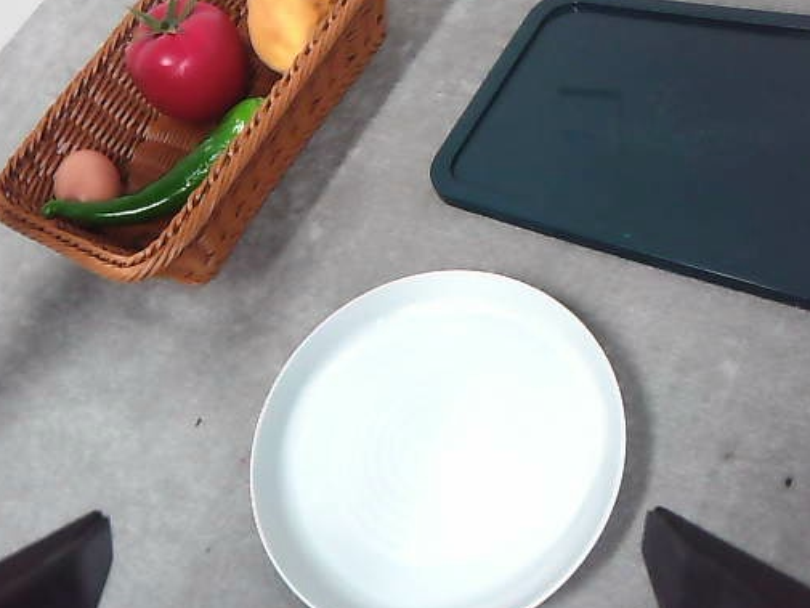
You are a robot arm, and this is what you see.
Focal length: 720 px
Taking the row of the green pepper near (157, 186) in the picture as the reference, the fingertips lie below it.
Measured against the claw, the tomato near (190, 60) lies left.
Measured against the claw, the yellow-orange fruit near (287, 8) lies left.
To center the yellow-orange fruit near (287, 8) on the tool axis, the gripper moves 2 inches to the left and 4 inches up.
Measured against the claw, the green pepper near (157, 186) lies left.
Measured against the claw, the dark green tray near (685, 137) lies right.
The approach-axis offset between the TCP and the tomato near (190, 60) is 16 inches.
